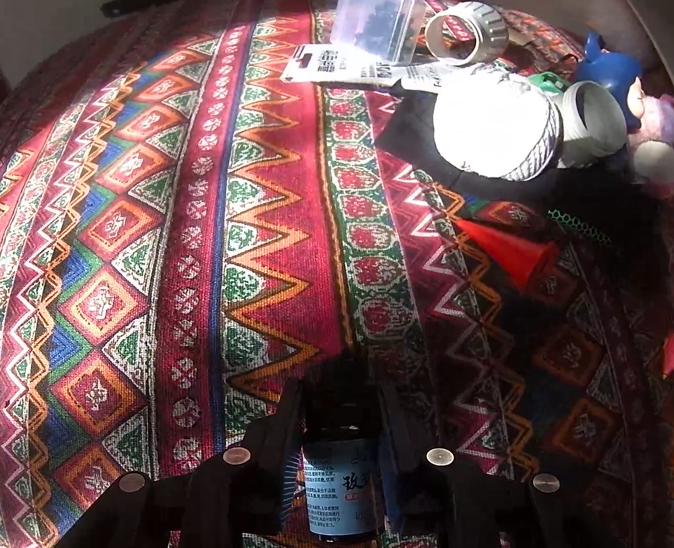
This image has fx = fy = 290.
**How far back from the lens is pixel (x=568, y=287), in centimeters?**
Looks like 13.5cm.

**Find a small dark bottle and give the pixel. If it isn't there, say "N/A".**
(x=341, y=487)

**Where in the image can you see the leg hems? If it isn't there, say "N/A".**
N/A

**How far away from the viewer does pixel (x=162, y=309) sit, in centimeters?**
I'd estimate 11.8cm.

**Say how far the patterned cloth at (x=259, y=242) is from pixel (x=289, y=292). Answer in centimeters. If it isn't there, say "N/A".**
Roughly 3.0cm.

